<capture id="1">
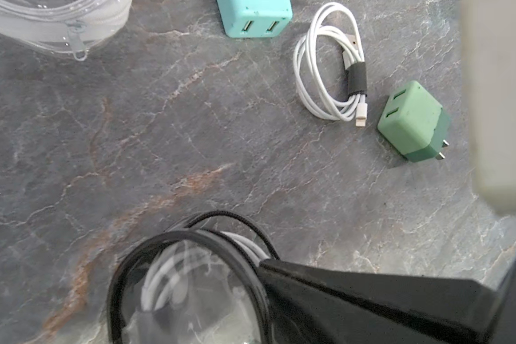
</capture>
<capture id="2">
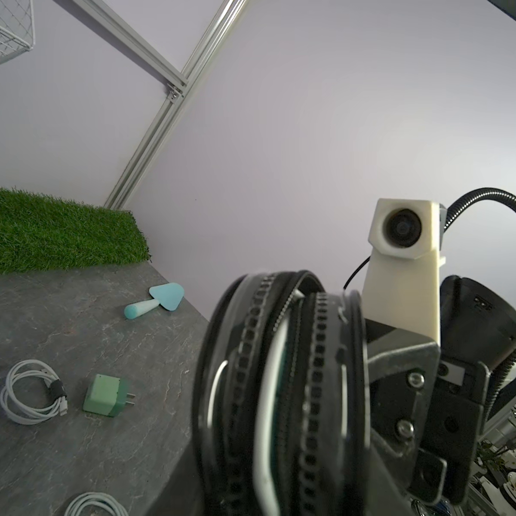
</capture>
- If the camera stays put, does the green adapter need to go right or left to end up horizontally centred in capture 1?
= left
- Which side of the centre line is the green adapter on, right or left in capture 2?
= left
